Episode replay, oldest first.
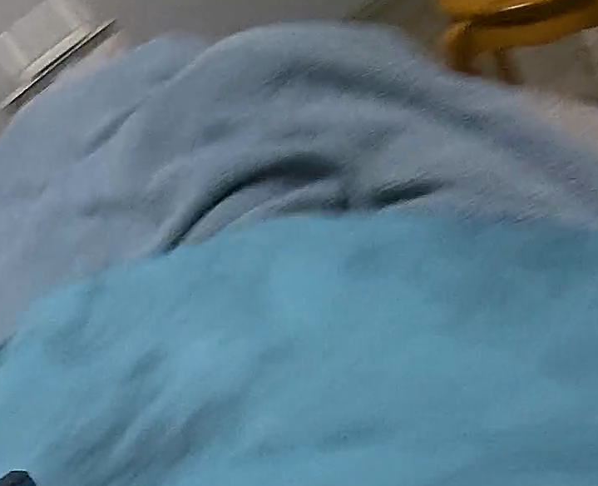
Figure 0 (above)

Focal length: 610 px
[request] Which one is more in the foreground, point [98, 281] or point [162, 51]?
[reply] point [98, 281]
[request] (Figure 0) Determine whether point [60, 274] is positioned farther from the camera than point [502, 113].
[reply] yes
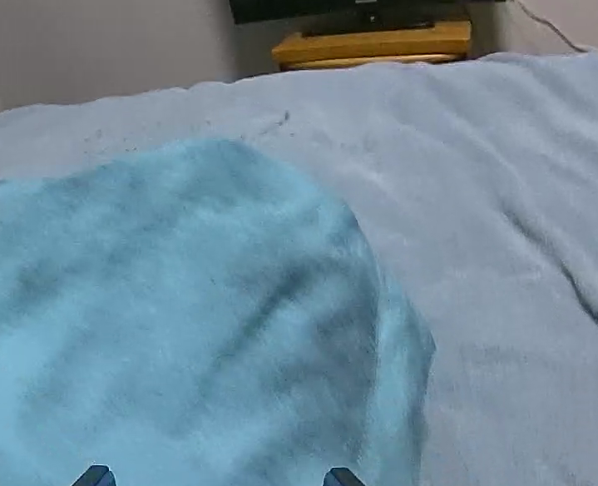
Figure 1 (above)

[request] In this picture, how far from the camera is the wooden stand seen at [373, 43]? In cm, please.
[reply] 162.8 cm
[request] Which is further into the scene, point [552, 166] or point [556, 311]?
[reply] point [552, 166]
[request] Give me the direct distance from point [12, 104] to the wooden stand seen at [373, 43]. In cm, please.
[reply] 153.3 cm
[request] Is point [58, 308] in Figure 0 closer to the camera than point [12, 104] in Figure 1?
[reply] yes
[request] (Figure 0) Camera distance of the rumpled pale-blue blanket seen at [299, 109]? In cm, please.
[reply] 47.1 cm
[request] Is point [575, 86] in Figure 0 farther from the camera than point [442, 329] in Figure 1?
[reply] yes
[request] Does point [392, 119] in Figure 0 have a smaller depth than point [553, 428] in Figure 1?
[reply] no
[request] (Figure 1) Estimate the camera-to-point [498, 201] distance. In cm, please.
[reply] 54.7 cm
